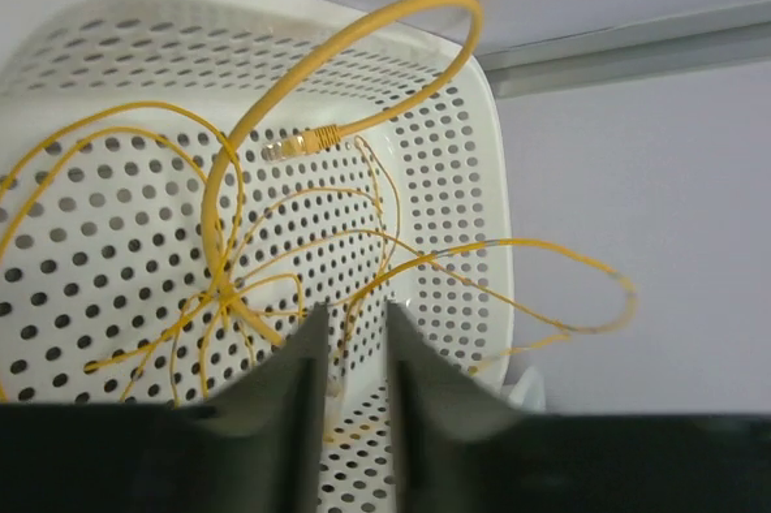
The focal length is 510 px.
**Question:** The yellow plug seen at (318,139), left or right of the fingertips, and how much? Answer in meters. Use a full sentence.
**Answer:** The lateral move that lines the hand up with the yellow plug seen at (318,139) is 0.022m left.

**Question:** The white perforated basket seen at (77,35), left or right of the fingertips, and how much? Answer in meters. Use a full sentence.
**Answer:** The lateral move that lines the hand up with the white perforated basket seen at (77,35) is 0.076m left.

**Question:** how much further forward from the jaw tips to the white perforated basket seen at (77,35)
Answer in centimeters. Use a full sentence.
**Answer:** The approach depth from the fingertips to the white perforated basket seen at (77,35) is about 5.4cm.

